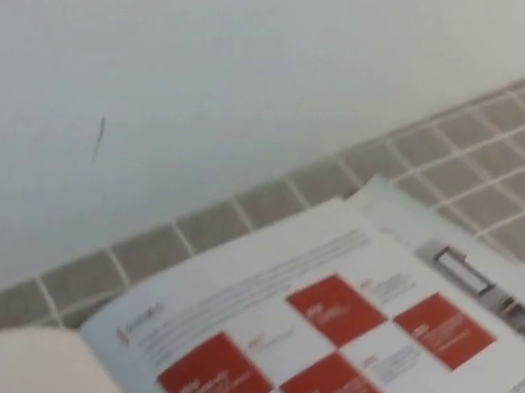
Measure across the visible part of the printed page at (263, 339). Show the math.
Real span ≈ 28.7 cm
Endpoints: (86, 339), (523, 339)
Span in pixels = 523 − 86 = 437 px
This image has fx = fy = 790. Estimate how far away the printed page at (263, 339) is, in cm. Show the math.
Depth = focal length × real span / span in pixels = 790 × 28.7 / 437 = 51.9 cm
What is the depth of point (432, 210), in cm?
64.7
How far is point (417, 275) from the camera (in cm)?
57.6
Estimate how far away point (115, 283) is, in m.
0.563
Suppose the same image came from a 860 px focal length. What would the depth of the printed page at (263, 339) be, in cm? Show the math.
Depth = focal length × real span / span in pixels = 860 × 28.7 / 437 = 56.5 cm
